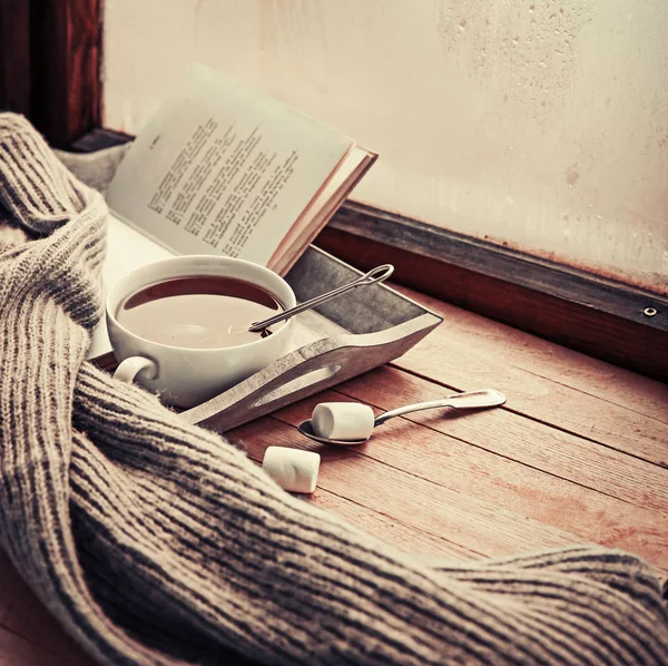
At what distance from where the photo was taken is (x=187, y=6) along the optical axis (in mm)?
1066

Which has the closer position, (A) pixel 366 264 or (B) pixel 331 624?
(B) pixel 331 624

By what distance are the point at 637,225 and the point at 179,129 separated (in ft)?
1.79

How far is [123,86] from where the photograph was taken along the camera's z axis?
1.17m

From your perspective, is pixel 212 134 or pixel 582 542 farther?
pixel 212 134

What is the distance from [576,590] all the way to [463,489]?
0.16 metres

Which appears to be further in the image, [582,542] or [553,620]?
[582,542]

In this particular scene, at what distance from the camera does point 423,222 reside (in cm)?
97

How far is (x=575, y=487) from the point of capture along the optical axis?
2.03 feet

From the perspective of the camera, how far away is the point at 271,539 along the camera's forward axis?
1.49 ft

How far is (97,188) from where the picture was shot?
3.29 feet

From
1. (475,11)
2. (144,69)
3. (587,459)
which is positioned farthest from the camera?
(144,69)

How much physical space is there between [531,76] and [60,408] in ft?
2.01

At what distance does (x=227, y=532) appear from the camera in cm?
46

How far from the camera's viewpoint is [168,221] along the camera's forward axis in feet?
2.97

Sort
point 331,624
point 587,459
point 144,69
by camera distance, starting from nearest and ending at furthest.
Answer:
point 331,624
point 587,459
point 144,69

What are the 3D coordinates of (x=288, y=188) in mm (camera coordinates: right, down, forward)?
(-48, -153, 813)

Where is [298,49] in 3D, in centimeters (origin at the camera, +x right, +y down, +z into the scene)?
(-5, -37, 100)

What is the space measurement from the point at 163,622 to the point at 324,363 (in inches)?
10.1

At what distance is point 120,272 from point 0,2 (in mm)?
550

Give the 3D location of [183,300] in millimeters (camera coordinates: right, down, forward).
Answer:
(-134, -29, 683)

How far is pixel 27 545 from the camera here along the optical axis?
456 mm

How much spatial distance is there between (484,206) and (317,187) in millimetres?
231
